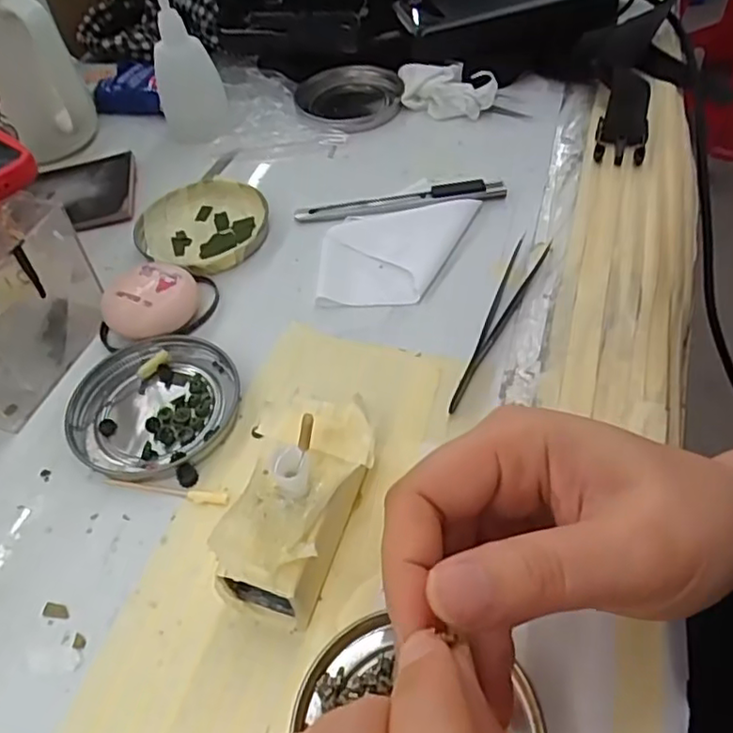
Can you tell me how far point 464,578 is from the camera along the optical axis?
15.1 centimetres

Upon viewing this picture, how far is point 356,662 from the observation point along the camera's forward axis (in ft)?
0.747

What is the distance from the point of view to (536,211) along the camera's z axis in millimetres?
380

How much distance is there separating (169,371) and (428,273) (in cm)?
14.4

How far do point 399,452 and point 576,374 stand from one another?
0.091 m

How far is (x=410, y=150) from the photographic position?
1.413ft

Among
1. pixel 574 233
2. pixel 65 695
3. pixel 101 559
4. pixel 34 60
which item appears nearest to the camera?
pixel 65 695

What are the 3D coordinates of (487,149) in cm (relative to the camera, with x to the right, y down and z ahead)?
(7.9, -14.2, 42.2)

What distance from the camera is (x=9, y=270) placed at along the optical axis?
0.281 meters

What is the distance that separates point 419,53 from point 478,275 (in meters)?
0.208

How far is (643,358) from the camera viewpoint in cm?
30.2

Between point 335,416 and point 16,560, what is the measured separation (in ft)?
0.477

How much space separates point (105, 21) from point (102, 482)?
45.3 centimetres

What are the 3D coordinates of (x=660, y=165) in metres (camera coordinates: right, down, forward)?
(0.178, -0.122, 0.390)

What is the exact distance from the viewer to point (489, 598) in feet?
0.492

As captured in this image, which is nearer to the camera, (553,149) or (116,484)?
(116,484)

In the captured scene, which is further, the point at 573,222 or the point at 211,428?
the point at 573,222

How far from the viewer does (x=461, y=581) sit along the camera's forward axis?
0.150 m

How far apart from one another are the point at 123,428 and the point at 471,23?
0.355 meters

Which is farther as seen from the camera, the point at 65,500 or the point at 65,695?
the point at 65,500

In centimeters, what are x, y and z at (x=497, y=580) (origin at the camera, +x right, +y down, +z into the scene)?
(3.1, 5.0, 15.1)

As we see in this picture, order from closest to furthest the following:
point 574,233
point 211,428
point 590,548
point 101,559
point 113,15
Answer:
point 590,548, point 101,559, point 211,428, point 574,233, point 113,15

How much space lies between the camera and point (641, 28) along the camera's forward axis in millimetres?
455
